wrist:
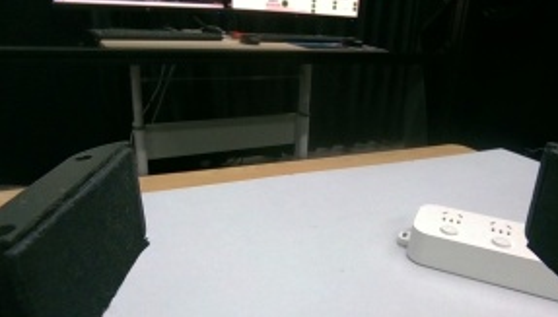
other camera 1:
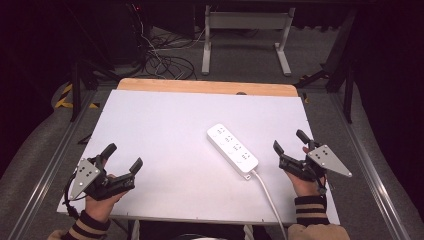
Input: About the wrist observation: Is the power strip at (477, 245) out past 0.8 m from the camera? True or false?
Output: False.
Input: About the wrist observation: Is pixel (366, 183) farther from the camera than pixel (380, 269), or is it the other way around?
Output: Pixel (366, 183).
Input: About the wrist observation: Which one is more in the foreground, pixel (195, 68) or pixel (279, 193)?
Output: Pixel (279, 193).
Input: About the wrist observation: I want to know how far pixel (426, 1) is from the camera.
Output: About 2.43 m.
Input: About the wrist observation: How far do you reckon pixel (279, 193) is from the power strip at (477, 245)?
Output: About 0.24 m.
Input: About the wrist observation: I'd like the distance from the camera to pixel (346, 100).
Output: About 2.65 m.
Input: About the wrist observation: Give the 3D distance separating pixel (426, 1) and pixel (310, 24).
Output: About 0.78 m.
